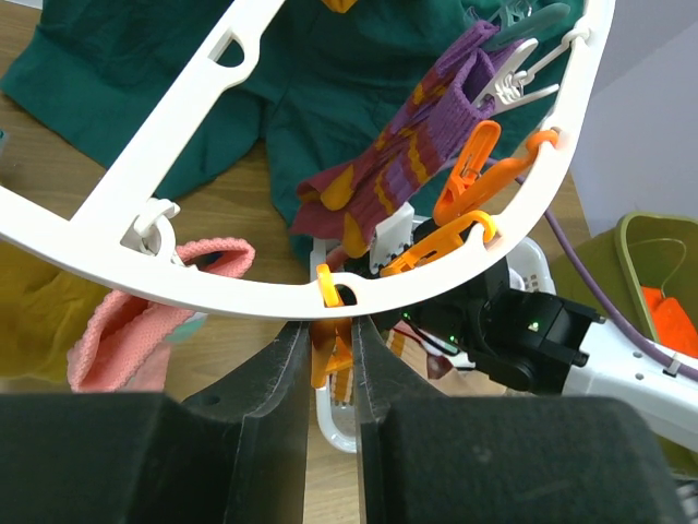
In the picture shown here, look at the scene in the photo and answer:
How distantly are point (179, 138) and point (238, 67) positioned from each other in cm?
3.3

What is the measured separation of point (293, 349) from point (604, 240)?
2.152 ft

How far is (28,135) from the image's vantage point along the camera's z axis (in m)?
0.477

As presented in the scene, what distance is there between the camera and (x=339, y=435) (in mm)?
410

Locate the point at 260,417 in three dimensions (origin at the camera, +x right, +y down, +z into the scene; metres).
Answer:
(-0.013, 0.021, 0.061)

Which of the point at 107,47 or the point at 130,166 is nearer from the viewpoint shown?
the point at 130,166

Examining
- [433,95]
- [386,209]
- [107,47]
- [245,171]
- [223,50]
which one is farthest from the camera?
[245,171]

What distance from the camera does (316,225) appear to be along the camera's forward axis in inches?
17.32

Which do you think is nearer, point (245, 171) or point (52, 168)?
point (52, 168)

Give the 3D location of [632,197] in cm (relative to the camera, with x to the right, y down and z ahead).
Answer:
(54.6, -13.7, 82.3)

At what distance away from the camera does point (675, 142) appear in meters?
0.758

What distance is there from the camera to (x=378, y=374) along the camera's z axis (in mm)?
90

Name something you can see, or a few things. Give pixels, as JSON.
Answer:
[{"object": "orange clip", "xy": [324, 371]}, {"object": "hanger", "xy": [218, 288]}]

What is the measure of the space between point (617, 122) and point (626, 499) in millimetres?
1017

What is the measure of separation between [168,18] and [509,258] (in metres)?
0.523

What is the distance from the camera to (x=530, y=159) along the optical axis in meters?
0.187

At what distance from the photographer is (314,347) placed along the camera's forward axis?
5.66 inches

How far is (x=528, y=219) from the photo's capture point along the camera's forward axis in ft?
0.549
